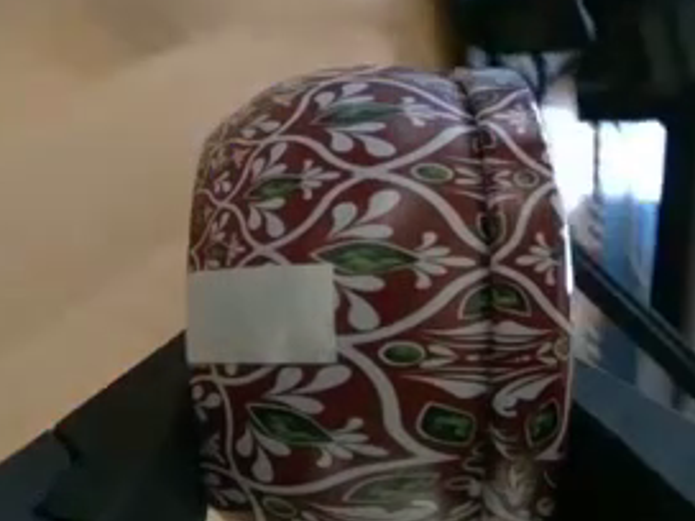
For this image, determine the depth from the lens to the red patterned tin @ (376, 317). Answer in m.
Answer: 0.081m
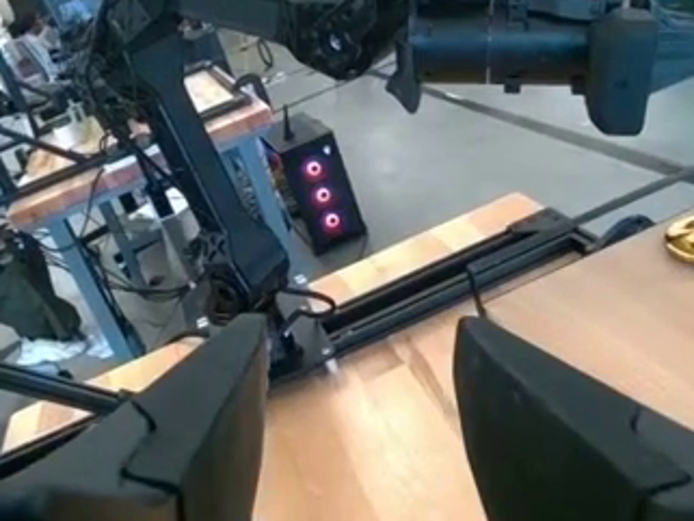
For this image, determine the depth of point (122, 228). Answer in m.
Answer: 3.004m
